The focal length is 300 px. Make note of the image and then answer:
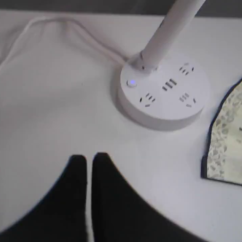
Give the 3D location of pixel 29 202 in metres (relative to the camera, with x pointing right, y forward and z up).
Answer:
(-0.124, 0.409, -0.112)

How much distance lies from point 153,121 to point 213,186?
0.121m

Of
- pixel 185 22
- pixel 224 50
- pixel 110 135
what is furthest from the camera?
pixel 224 50

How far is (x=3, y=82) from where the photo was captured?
502 mm

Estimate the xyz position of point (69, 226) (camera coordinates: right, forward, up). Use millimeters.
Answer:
(-11, 68, -23)

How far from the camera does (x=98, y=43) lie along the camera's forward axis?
568 millimetres

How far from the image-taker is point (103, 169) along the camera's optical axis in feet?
0.341

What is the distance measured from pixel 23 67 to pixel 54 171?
0.205 m

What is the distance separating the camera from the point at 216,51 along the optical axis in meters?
0.585

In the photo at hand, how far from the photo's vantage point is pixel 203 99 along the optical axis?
49.0 centimetres

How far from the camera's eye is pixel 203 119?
50.8 centimetres

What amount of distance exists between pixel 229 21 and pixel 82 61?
31.0cm

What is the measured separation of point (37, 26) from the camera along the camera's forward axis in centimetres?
57.6

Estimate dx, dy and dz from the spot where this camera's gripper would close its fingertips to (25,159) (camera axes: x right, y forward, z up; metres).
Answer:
(-0.127, 0.316, -0.035)

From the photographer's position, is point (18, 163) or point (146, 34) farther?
point (146, 34)

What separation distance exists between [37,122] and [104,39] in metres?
0.215

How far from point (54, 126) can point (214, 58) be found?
12.58 inches

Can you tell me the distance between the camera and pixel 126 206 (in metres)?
0.079

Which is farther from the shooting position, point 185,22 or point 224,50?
point 224,50

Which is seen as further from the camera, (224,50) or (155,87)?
(224,50)

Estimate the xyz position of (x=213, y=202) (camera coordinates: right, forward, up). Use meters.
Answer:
(0.125, 0.442, -0.110)

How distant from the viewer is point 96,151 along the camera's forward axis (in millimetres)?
458

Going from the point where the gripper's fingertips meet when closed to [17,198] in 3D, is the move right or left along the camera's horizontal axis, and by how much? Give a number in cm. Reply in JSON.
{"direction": "left", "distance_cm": 12.8}

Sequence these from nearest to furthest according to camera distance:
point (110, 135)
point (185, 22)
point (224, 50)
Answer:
point (185, 22) → point (110, 135) → point (224, 50)

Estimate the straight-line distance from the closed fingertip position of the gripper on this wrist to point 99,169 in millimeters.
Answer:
18

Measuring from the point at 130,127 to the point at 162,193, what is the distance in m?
0.109

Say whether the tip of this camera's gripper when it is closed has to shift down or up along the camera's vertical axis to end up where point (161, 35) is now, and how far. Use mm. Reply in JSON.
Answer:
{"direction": "up", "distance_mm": 141}
